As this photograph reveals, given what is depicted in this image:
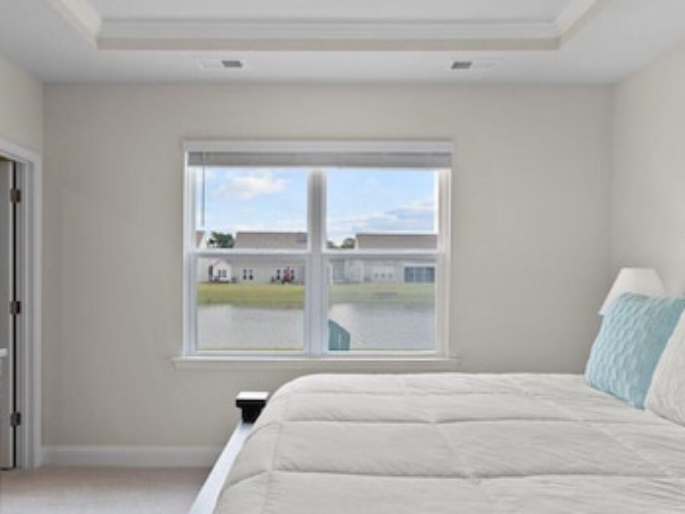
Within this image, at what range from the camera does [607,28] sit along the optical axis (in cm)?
356

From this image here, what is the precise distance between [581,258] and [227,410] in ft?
8.29

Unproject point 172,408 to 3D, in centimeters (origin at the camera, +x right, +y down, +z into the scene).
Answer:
(-112, 100, 447)

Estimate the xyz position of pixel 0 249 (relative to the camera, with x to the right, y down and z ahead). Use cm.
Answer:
(-218, -5, 436)

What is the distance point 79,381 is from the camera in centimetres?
447

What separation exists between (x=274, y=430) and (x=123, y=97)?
10.5 ft

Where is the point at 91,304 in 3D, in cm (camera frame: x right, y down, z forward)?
(-164, 31, 448)

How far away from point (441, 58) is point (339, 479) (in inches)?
119

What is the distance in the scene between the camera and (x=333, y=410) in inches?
87.5

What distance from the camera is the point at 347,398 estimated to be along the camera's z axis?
2.42m

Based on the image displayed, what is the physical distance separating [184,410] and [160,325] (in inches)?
22.7

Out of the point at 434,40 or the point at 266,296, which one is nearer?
the point at 434,40

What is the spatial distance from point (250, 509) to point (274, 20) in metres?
3.04

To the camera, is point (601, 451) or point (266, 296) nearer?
point (601, 451)

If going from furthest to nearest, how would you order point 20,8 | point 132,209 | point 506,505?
point 132,209 > point 20,8 > point 506,505

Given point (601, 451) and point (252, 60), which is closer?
point (601, 451)

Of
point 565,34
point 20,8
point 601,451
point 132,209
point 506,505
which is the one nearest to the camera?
point 506,505

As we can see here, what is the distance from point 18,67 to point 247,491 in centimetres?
355

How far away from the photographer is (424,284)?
4706mm

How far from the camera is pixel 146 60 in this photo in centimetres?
402

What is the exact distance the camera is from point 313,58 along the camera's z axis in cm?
400

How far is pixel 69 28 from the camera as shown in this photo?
349cm

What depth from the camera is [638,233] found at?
4220mm
